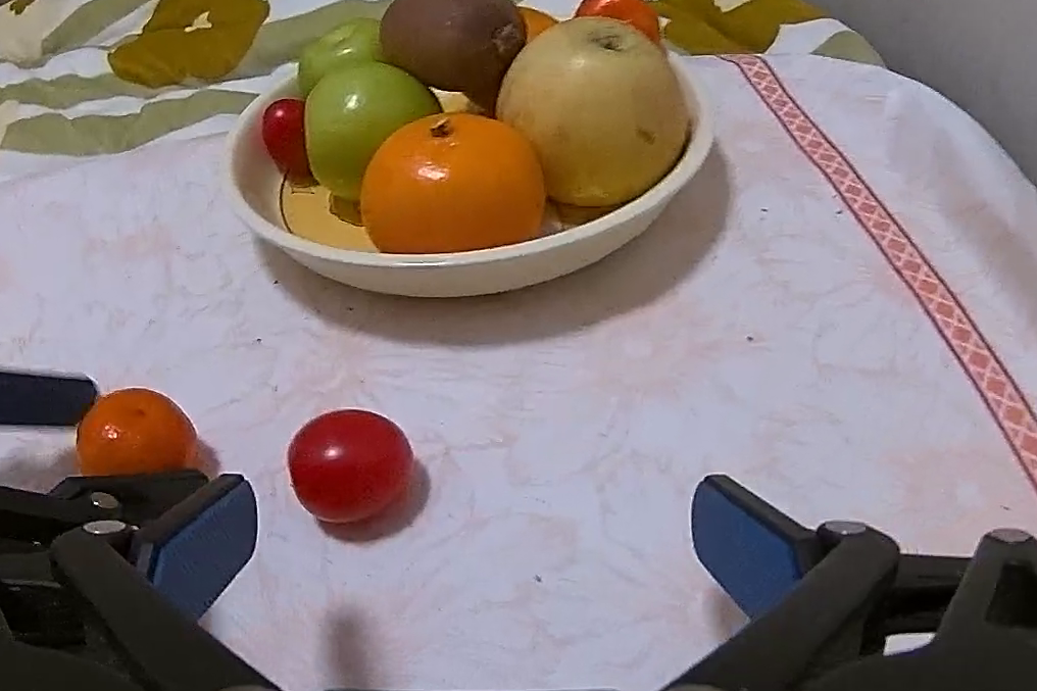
Would 'it's to the right of the red cherry tomato near (346, 457)' be a correct hint for locating the pale yellow apple in this photo? Answer: Yes.
Which side of the pale yellow apple, right or left from the camera's view, can a gripper come in from sideways with no risk of bumping the red cherry tomato near (346, 457)? Answer: Right.
